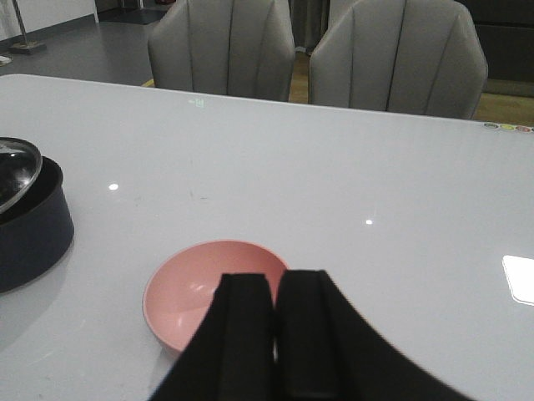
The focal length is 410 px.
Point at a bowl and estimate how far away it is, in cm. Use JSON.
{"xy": [180, 288], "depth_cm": 39.7}
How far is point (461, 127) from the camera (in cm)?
77.0
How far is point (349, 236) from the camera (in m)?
0.517
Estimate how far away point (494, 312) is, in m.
0.419
